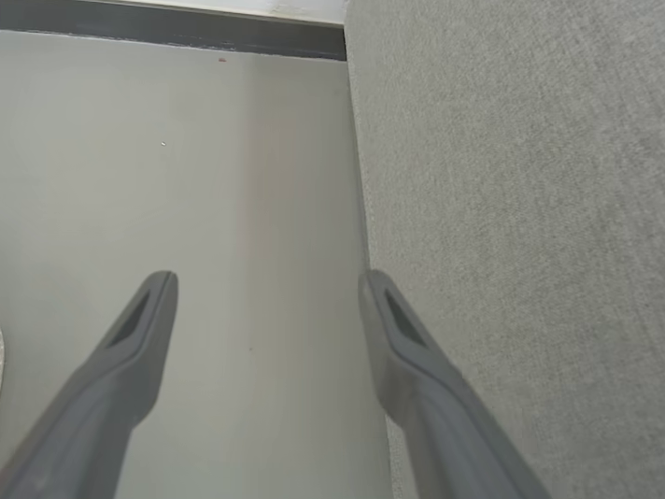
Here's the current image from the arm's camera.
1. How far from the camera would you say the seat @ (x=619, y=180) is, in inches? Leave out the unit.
5.5
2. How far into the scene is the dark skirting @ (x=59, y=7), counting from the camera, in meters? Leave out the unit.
0.472
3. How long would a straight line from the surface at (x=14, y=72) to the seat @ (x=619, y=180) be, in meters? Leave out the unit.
0.563
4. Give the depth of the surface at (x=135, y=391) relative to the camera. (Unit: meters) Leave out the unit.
0.077
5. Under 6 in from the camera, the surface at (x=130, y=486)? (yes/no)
No.
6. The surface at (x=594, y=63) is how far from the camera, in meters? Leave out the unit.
0.156
